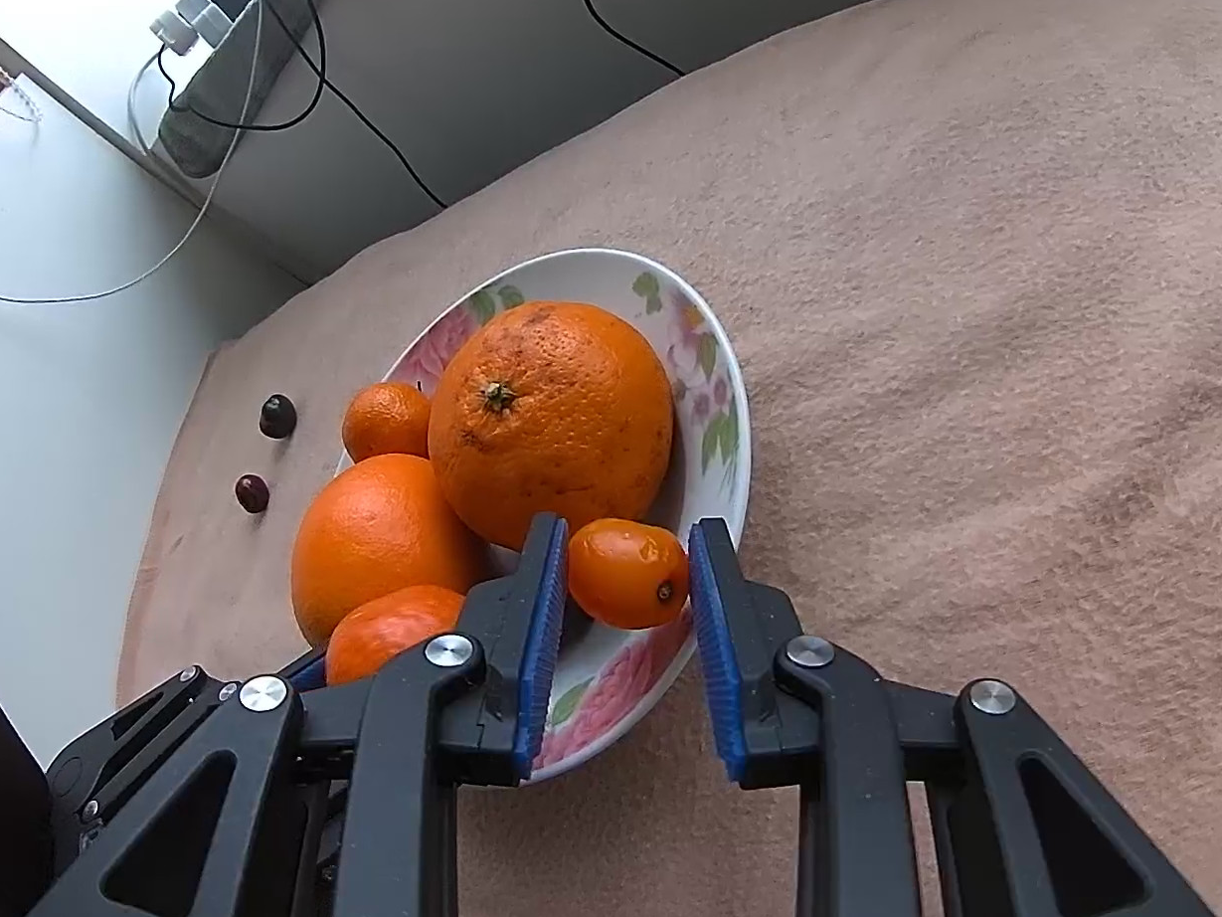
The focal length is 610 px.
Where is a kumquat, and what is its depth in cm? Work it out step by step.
Pixel: (625, 571)
Opposite edges: (627, 520), (627, 630)
Apparent size = 630 − 520 = 110 px
Physical size ≈ 2.3 cm
Depth = focal length × physical size ÷ apparent size = 610 × 2.3 ÷ 110 = 12.8 cm
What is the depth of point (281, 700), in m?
0.063
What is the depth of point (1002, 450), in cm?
13.1
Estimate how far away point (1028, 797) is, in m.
0.050
